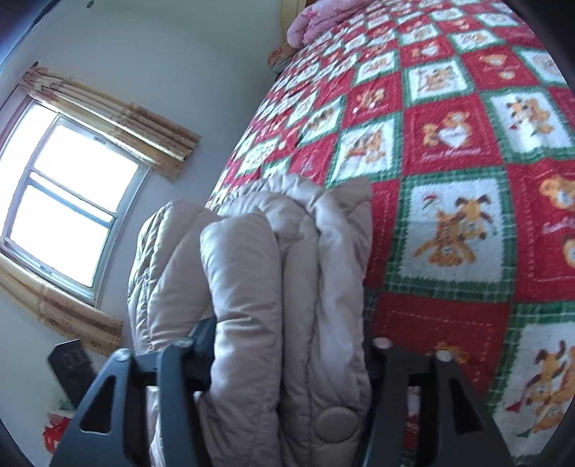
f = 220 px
The distance from the camera to the spot at pixel <385, 235> is 5.7 inches.
Measured from the camera, the spot at pixel <137, 115> is 38.5 inches away.
The spot at pixel <240, 120> sits 59.0 inches from the camera.
Comparing the spot at pixel <210, 230> and the spot at pixel <348, 402>, the smaller distance from the camera belongs to the spot at pixel <348, 402>.
The distance from the camera to the spot at pixel <335, 297> is 3.2 inches.
The spot at pixel <284, 164> appears at a camera distance of 12.6 inches.
